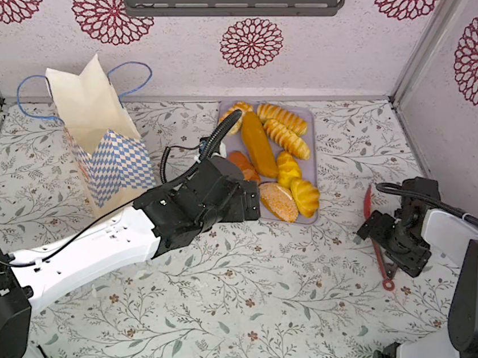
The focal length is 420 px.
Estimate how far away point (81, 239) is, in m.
0.505
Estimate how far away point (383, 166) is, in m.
1.093
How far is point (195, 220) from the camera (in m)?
0.600
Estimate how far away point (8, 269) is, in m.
0.449
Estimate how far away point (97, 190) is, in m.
0.851
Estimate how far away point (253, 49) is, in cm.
116.9
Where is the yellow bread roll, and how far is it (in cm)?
(306, 198), 96.6 cm
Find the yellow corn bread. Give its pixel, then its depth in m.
(287, 171), 1.035 m
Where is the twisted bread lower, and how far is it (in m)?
(294, 143), 1.064 m
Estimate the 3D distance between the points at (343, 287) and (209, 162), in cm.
50.5
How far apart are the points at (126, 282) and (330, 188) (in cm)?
54.0
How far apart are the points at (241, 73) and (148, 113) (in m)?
0.294
